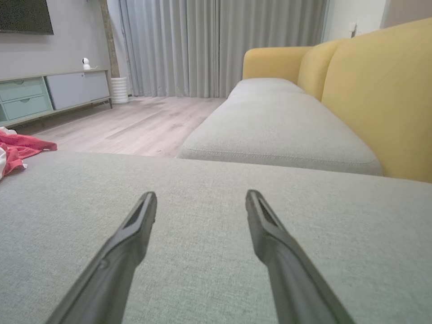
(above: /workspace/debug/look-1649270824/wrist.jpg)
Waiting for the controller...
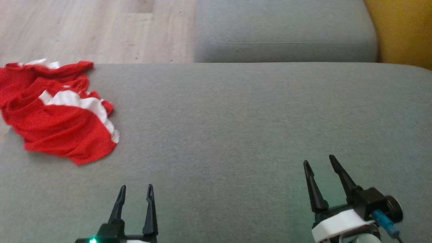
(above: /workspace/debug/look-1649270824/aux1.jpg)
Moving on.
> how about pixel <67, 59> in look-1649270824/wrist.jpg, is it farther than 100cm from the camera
Yes
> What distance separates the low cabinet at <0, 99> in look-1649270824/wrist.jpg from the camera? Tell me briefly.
Approximately 162.1cm.
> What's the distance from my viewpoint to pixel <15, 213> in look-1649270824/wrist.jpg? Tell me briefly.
Around 27.5cm.
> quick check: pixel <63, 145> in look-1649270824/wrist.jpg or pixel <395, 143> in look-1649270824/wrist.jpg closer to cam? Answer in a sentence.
Pixel <395, 143> in look-1649270824/wrist.jpg is closer.
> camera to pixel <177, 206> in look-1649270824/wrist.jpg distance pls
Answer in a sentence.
It's about 28.9cm away.
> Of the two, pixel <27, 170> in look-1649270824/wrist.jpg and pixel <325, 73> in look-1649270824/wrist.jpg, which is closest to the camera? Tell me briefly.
Should be pixel <27, 170> in look-1649270824/wrist.jpg.
